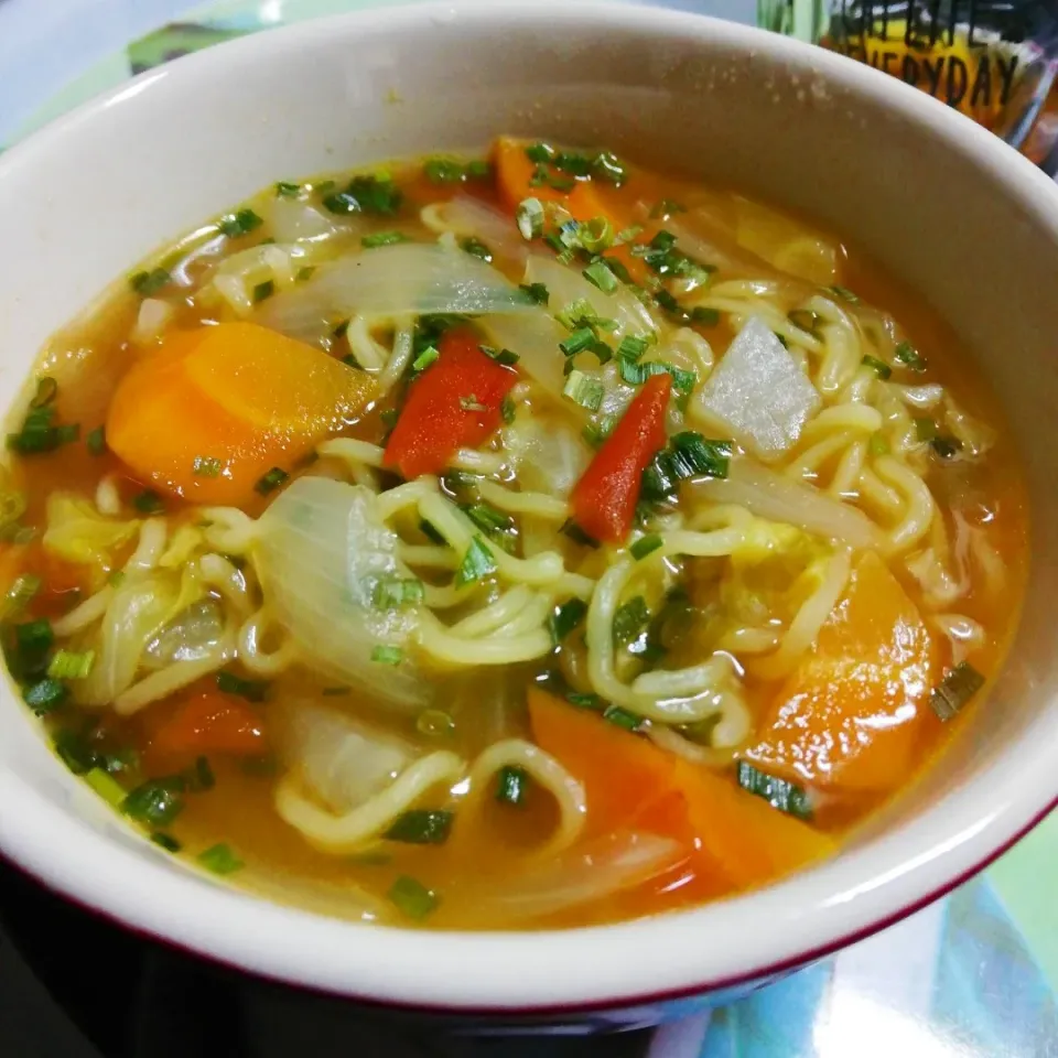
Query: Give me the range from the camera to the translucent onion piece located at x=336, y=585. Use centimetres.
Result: 20.3
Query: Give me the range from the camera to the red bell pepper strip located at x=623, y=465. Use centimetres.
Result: 21.6
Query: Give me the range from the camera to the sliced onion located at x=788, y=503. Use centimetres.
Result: 22.0
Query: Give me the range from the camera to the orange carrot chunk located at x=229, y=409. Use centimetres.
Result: 22.2
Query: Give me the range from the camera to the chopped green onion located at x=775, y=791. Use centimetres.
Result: 19.6
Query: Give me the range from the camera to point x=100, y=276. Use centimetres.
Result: 24.5
